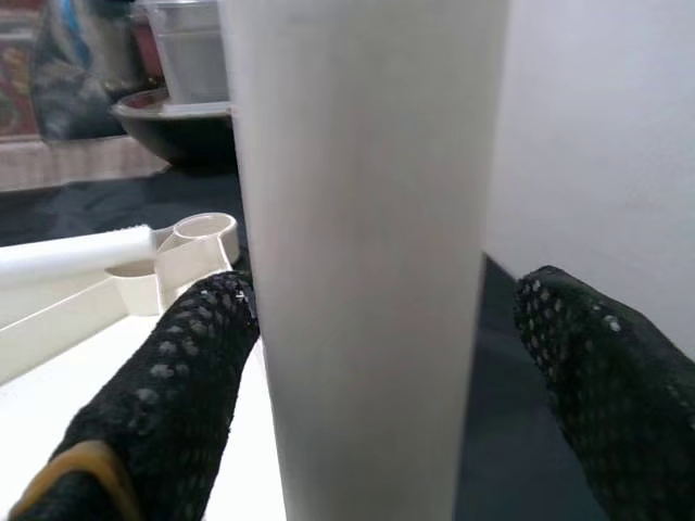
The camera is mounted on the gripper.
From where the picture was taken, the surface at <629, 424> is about 6.3 centimetres away.
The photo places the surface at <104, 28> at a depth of 81.7 centimetres.
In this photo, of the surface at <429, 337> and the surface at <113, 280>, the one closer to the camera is the surface at <429, 337>.
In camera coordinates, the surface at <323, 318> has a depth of 7.0 centimetres.
